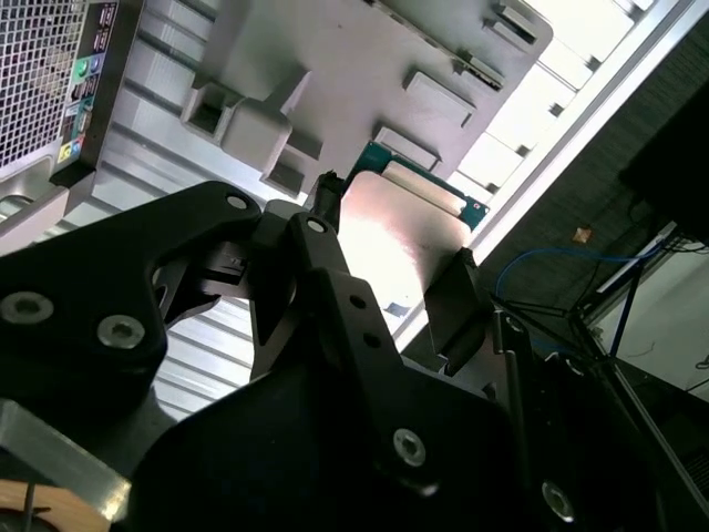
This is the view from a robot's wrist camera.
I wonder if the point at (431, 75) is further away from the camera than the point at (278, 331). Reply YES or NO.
YES
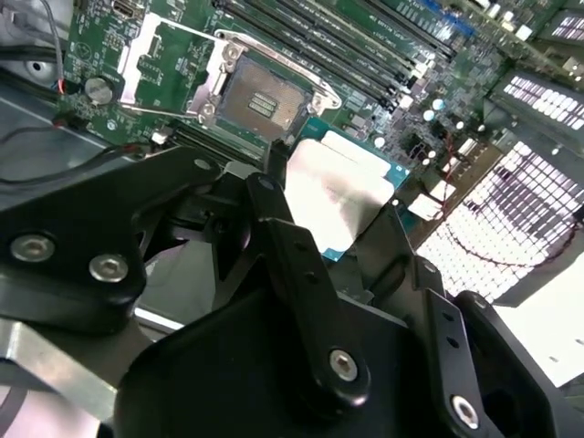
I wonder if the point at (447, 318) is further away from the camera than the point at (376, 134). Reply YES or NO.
NO
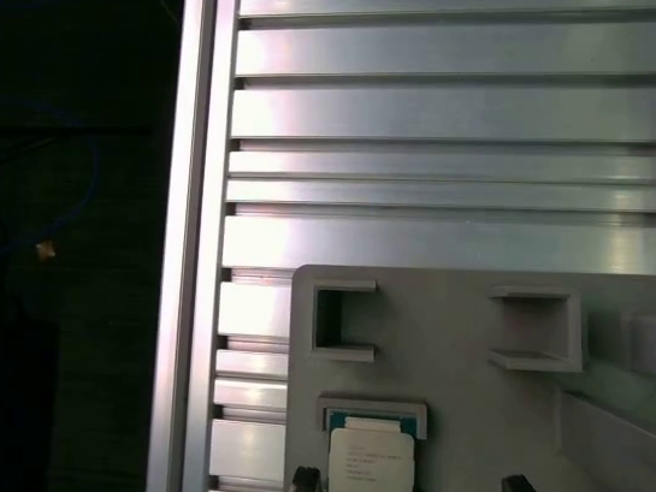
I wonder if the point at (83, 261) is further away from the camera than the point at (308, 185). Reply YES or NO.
YES
